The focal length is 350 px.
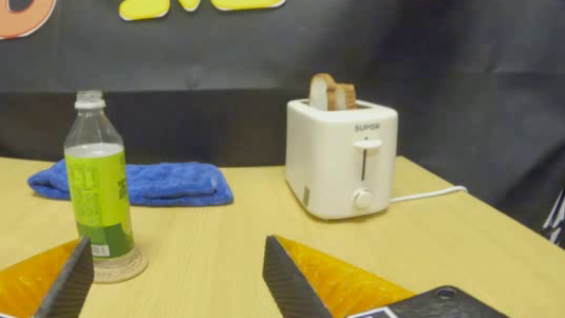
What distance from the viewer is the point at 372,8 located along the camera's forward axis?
607mm

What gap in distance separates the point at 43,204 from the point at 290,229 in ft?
1.350

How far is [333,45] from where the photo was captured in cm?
63.7

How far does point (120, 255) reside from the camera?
34.1 centimetres

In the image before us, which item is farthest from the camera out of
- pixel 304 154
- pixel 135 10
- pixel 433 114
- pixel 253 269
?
pixel 433 114

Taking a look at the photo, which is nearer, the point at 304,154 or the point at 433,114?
the point at 304,154

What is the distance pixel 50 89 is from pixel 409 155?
853mm

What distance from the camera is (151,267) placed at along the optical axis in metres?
0.367

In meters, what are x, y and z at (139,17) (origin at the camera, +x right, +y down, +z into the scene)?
(-0.294, -0.340, 0.612)

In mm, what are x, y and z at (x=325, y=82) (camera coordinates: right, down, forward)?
(73, -133, 528)

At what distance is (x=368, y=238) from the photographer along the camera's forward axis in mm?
448

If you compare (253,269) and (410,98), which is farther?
(410,98)

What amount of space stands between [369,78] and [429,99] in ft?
0.495

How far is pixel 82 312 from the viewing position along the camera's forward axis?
26.5 centimetres

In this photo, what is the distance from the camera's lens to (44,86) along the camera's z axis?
2.099 ft

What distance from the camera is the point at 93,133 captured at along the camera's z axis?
11.65 inches

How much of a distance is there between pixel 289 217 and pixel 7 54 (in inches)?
31.77

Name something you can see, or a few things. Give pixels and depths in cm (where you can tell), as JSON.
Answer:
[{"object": "water bottle", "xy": [97, 187]}, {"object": "white toaster", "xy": [342, 155], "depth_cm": 45.8}]
